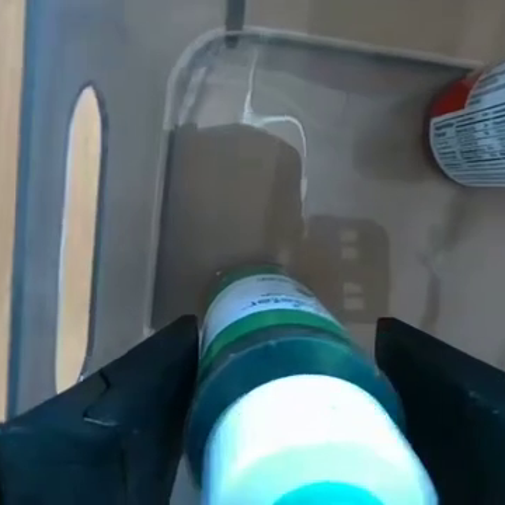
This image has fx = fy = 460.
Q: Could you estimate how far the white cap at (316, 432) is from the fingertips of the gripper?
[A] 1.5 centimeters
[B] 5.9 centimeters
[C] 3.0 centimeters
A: [B]
